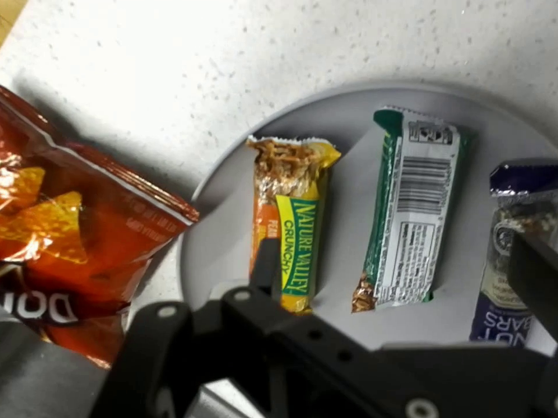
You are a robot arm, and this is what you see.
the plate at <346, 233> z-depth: 27.1 cm.
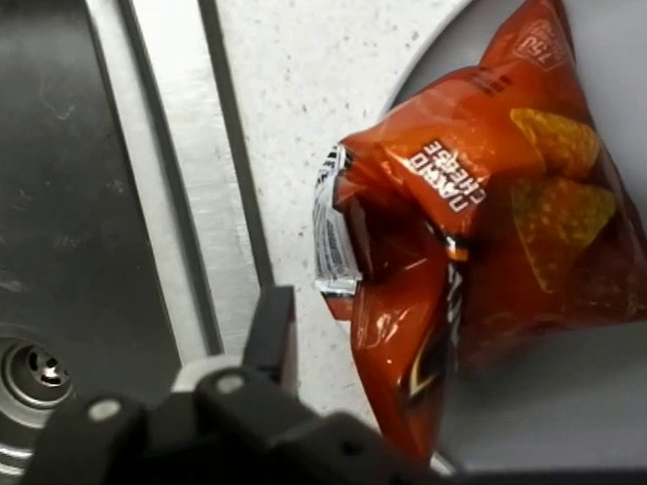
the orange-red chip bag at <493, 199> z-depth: 21.9 cm.
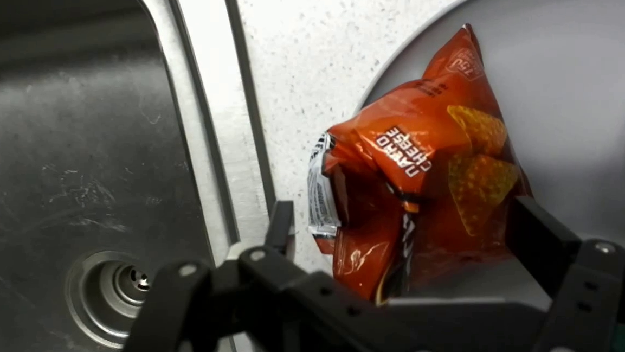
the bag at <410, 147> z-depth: 16.1 cm.
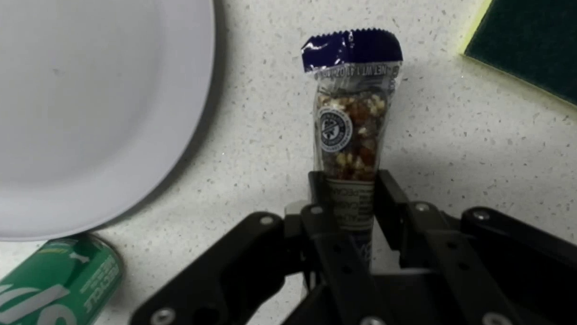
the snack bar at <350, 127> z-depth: 14.6 cm.
